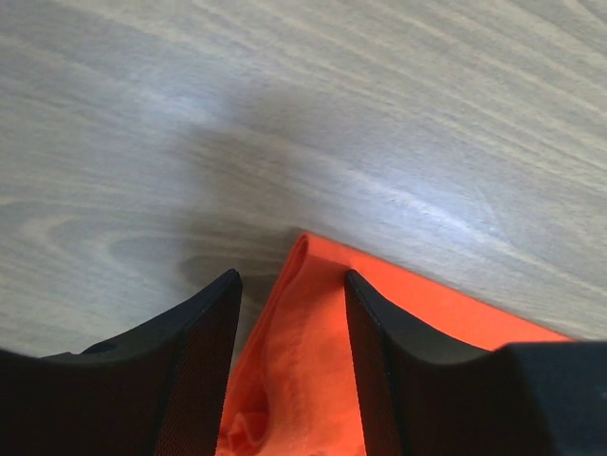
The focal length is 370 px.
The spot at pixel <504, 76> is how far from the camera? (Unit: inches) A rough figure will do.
Roughly 6 in.
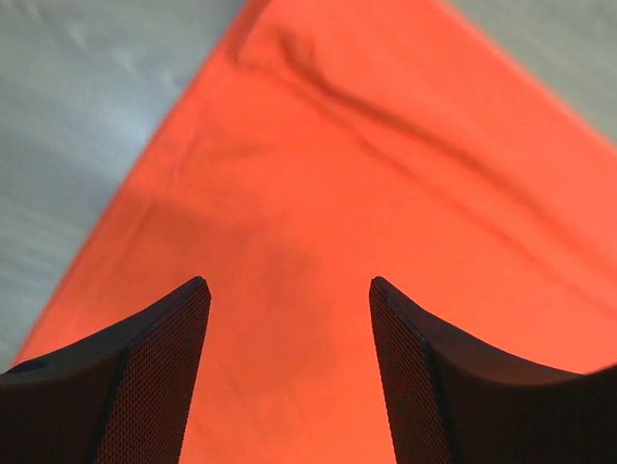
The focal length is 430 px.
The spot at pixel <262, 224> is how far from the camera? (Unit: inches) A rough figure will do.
Roughly 9 in.
